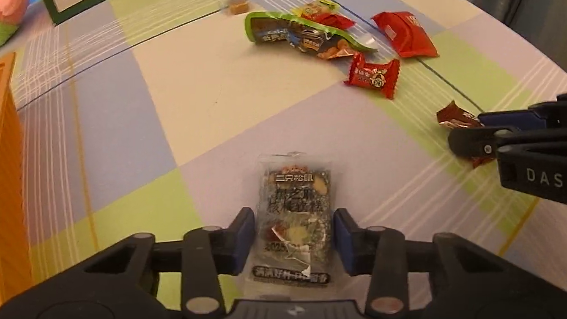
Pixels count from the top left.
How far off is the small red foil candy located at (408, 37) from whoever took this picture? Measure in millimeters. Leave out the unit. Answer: 261
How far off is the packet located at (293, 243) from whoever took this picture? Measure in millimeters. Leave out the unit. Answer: 140
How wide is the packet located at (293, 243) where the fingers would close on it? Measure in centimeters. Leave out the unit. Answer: 3.6
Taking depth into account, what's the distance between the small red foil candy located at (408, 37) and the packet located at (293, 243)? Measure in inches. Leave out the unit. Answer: 8.3
